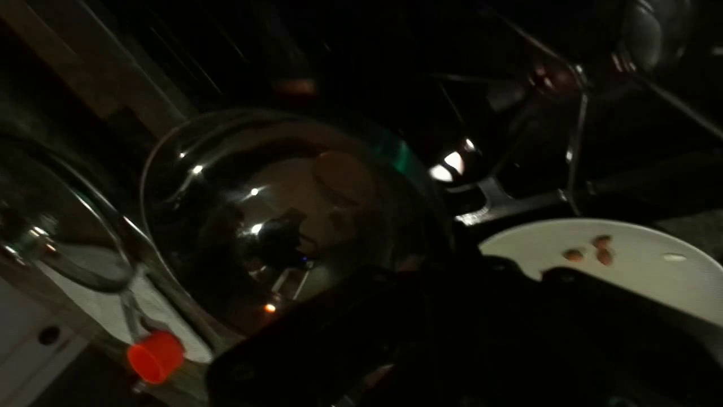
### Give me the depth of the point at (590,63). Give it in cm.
29.1 cm

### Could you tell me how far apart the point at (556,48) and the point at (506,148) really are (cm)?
8.6 cm

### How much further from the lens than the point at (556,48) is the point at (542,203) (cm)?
8.1 cm

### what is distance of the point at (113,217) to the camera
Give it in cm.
52.5 cm

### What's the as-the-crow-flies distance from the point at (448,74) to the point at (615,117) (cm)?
12.8 cm

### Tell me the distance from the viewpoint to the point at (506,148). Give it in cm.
34.9 cm

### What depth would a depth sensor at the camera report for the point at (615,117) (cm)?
30.9 cm

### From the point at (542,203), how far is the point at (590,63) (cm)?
12.8 cm

